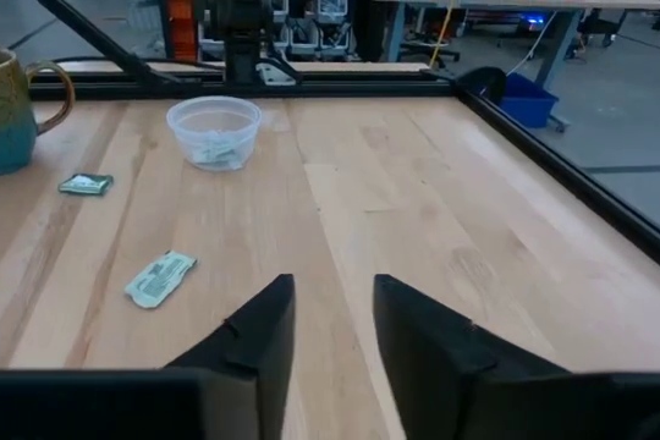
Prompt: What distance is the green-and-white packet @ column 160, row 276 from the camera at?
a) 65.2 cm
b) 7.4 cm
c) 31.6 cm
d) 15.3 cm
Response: c

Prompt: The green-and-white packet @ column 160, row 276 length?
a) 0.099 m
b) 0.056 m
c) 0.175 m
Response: b

